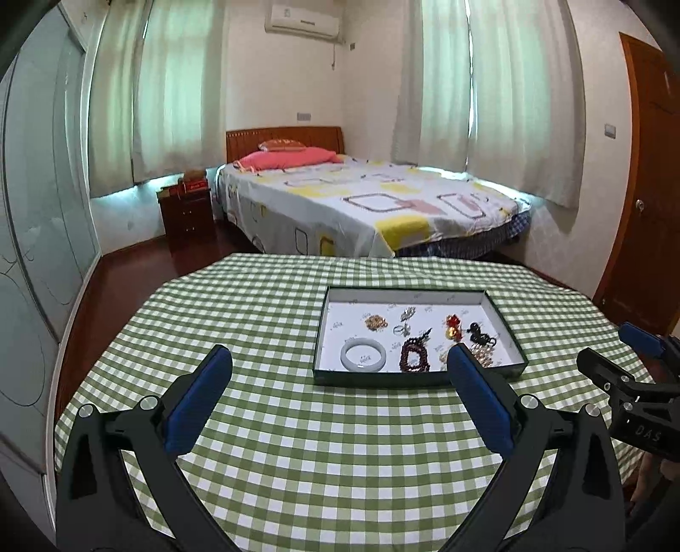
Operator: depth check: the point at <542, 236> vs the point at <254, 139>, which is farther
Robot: the point at <254, 139>
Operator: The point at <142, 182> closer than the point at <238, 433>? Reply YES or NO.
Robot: NO
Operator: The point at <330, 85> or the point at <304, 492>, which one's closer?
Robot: the point at <304, 492>
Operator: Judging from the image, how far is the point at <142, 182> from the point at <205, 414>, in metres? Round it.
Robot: 2.5m
